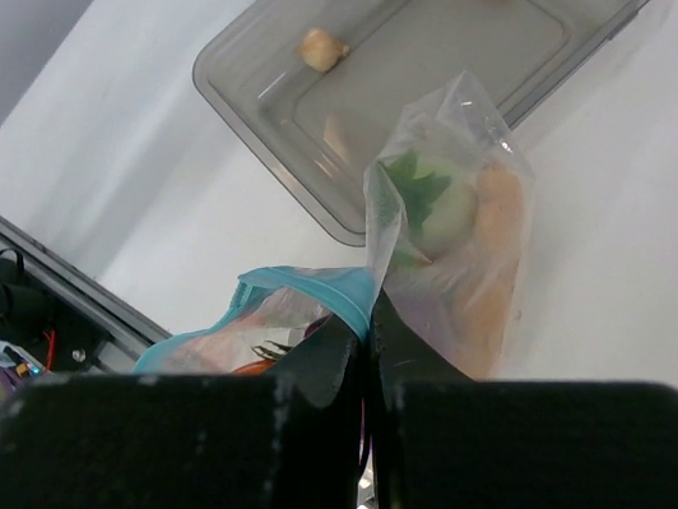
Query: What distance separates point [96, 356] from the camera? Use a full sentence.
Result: The camera sees point [96, 356] at a depth of 0.587 m.
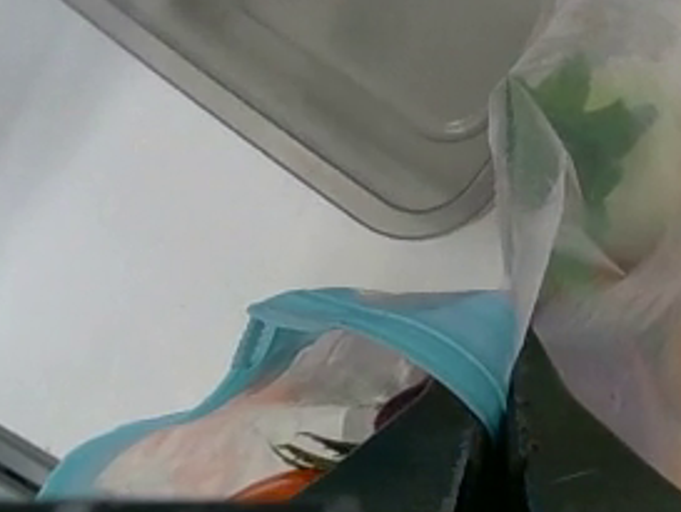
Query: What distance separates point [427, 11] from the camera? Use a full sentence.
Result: The camera sees point [427, 11] at a depth of 0.551 m.
